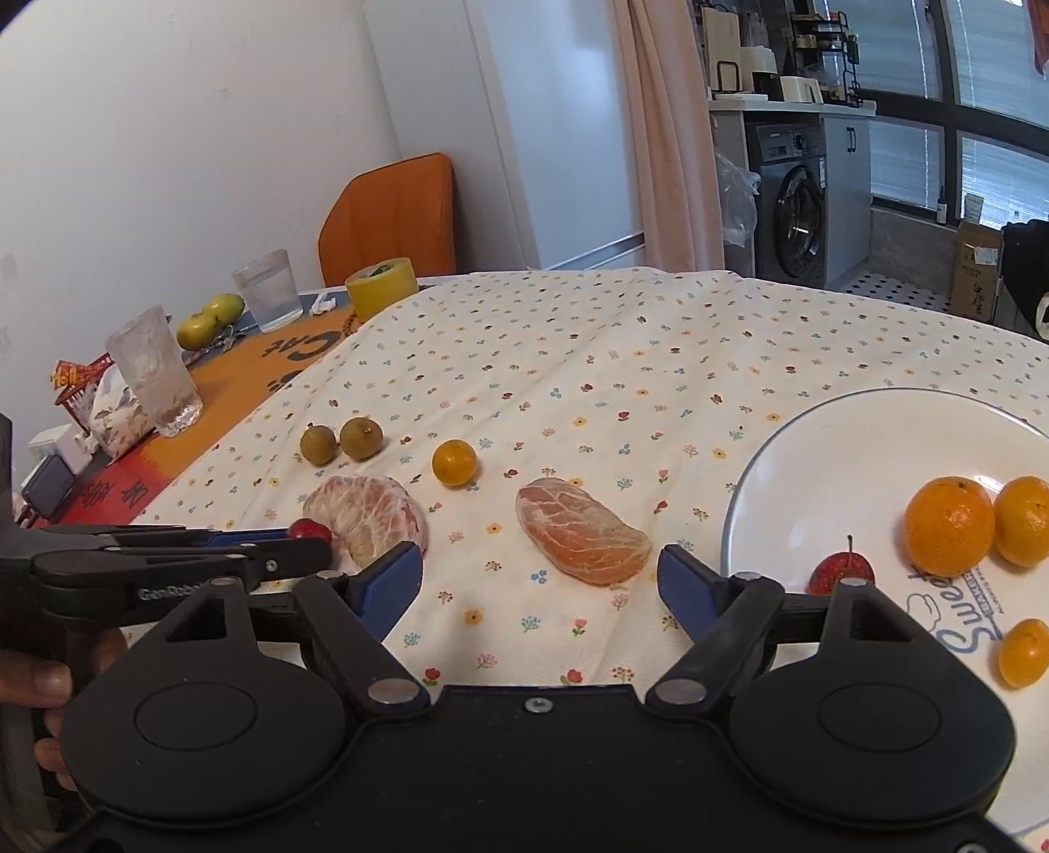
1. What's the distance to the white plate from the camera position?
18.5 cm
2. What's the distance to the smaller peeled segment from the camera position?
18.9 cm
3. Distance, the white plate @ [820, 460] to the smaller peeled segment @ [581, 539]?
10.8 cm
